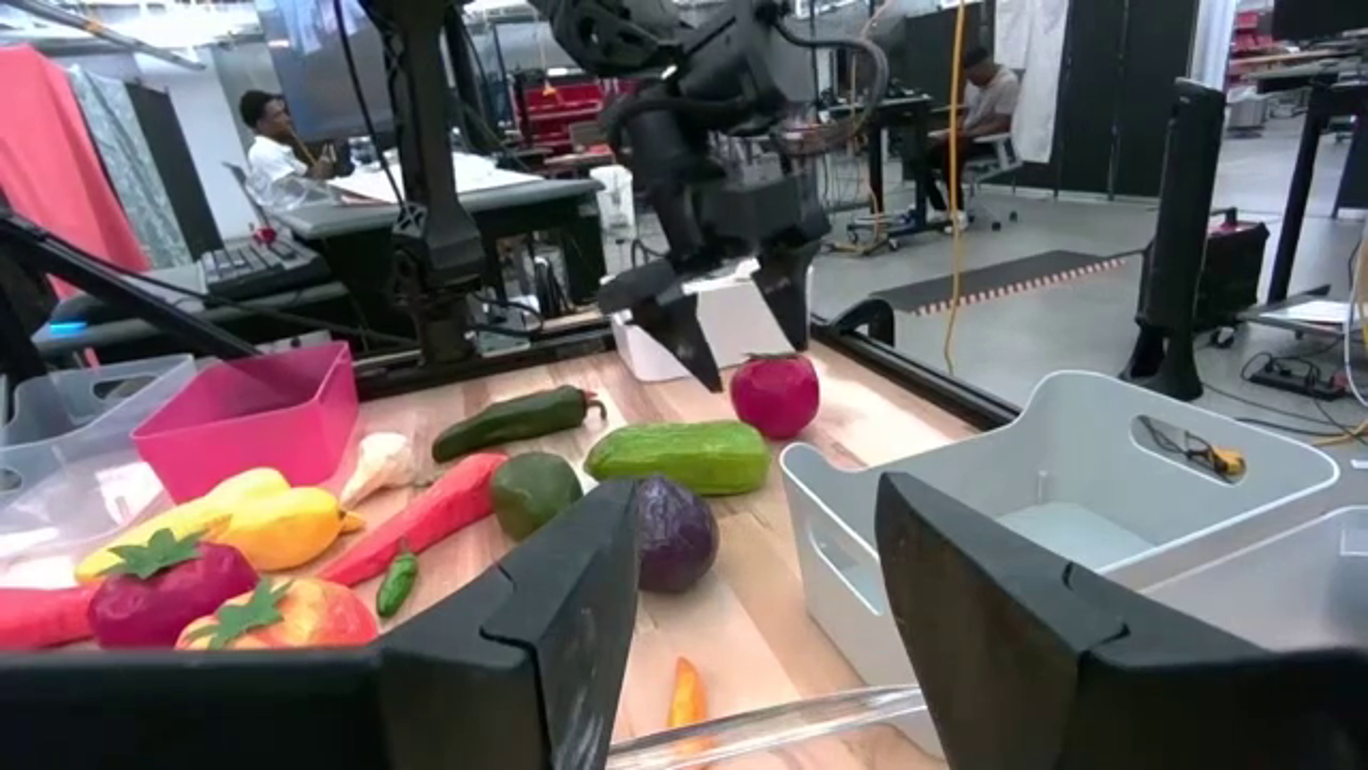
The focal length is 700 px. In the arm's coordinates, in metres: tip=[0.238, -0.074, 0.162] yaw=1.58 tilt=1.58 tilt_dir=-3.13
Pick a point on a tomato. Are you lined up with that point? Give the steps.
Tomato: at (774, 394)
Where the gripper would land, going straight down: below the picture
Gap right in the picture ≈ 0.031 m
Gap up in the picture ≈ 0.375 m
Picture right, in the arm's axes = (cos(yaw), sin(yaw)) = (cos(1.58), sin(1.58)) = (-0.009, 1.000)
Picture up, in the arm's axes = (-sin(yaw), cos(yaw)) = (-1.000, -0.009)
Move = gap right × picture right + gap up × picture up = 0.031 × (-0.009, 1.000) + 0.375 × (-1.000, -0.009) = (-0.375, 0.028) m
Goal = tip + move = (0.238, -0.074) + (-0.375, 0.028) = (-0.137, -0.046) m
Distance to move = √((-0.375)² + 0.028²) = 0.376 m
Lined up (within 0.02 m)? 0.376 ≥ 0.02, so no
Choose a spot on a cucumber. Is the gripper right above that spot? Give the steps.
Cucumber: at (674, 454)
Where the gripper would land, going straight down: below the picture
Gap right in the picture ≈ -0.040 m
Gap up in the picture ≈ 0.305 m
Picture right, in the arm's axes = (cos(yaw), sin(yaw)) = (cos(1.58), sin(1.58)) = (-0.009, 1.000)
Picture up, in the arm's axes = (-sin(yaw), cos(yaw)) = (-1.000, -0.009)
Move = gap right × picture right + gap up × picture up = -0.040 × (-0.009, 1.000) + 0.305 × (-1.000, -0.009) = (-0.305, -0.043) m
Goal = tip + move = (0.238, -0.074) + (-0.305, -0.043) = (-0.067, -0.117) m
Distance to move = √((-0.305)² + (-0.043)²) = 0.308 m
Lined up (within 0.02 m)? 0.308 ≥ 0.02, so no
